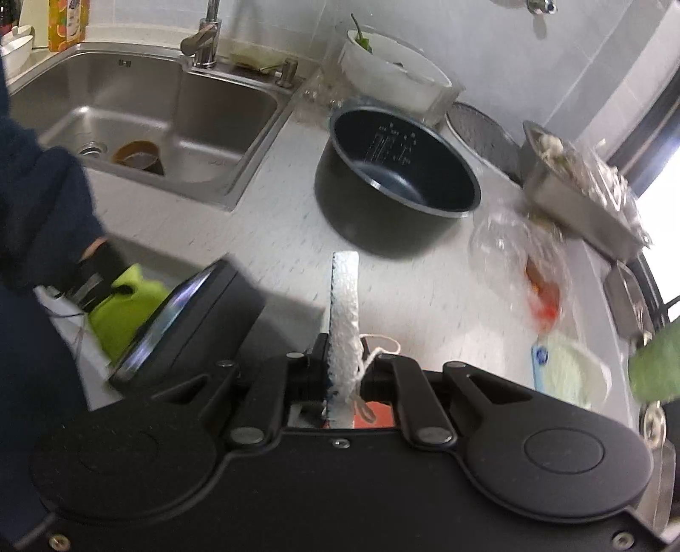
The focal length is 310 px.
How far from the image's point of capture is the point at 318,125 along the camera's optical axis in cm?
51.2

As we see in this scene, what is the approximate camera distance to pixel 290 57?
0.580m

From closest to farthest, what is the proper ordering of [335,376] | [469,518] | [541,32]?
1. [469,518]
2. [335,376]
3. [541,32]

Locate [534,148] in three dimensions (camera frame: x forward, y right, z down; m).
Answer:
(0.424, 0.316, -0.195)

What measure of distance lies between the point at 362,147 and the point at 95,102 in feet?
2.638

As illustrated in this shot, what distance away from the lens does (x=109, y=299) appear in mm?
165

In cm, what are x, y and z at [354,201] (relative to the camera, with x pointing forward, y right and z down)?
(32.6, 1.3, -6.9)

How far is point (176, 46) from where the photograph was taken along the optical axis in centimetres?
55.4

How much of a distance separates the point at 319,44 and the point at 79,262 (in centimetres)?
65.6

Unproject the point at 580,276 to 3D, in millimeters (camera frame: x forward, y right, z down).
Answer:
(440, 416, 15)

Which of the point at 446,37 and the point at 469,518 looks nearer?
the point at 469,518

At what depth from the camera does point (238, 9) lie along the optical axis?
1.663 ft

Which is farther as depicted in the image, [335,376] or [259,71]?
[259,71]

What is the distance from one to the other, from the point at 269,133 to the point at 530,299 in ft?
1.617

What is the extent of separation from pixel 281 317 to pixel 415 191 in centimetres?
29.1

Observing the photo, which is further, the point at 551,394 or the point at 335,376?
the point at 551,394

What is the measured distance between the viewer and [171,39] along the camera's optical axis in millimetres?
545

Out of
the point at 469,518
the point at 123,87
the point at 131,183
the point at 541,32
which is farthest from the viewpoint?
the point at 123,87

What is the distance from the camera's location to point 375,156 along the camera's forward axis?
0.464 meters

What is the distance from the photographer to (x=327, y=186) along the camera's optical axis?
352mm

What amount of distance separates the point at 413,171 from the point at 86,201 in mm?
428

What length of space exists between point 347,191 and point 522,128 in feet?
1.992

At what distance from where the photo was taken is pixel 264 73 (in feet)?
1.875
